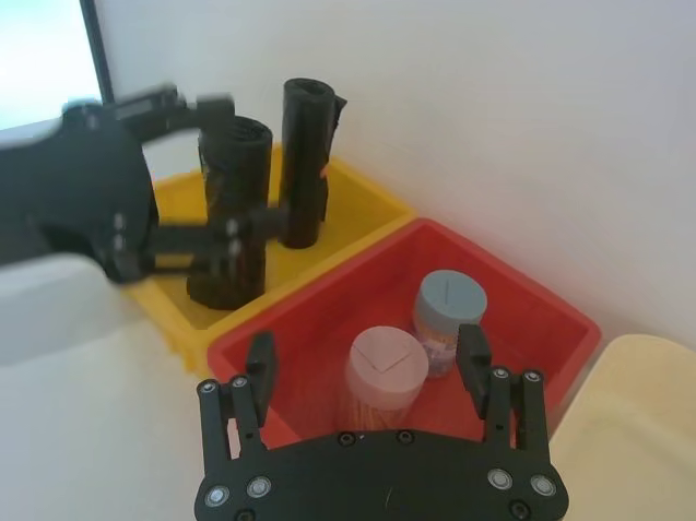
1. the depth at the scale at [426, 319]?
No scale visible.
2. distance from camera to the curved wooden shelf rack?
Not found.
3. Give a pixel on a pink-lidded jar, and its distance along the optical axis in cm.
[387, 363], 26.0 centimeters
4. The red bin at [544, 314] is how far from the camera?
34.3 centimeters.
